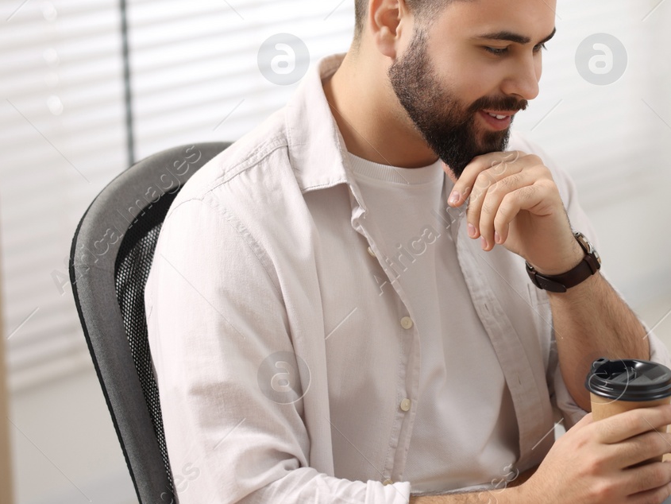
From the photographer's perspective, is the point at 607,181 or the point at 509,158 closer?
the point at 509,158

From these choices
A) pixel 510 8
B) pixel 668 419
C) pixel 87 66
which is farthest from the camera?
pixel 87 66

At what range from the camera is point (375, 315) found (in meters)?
1.44

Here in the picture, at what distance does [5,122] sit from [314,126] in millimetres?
1554

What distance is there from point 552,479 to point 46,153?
2.01m

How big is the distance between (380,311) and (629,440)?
38 cm

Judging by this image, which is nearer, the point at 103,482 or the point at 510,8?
the point at 510,8

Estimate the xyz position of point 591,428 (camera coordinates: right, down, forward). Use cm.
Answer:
(23, 16, 116)

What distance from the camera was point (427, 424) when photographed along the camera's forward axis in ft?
4.84

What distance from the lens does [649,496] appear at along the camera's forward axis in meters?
1.17

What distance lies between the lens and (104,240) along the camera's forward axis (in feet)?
4.57

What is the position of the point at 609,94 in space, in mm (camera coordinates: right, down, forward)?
(927, -531, 4372)

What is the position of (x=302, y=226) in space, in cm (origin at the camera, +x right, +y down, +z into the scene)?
(-3, -3, 141)

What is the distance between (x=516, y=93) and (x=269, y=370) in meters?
0.42

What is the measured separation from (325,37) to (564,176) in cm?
179

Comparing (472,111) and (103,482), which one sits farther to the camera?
(103,482)

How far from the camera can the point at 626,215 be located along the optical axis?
447cm

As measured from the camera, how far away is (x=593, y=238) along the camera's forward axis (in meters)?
1.65

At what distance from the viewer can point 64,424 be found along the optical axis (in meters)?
3.06

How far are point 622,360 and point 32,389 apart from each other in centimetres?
207

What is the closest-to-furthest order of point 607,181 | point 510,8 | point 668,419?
point 668,419
point 510,8
point 607,181

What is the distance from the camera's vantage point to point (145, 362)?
55.1 inches

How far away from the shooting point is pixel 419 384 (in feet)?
4.80
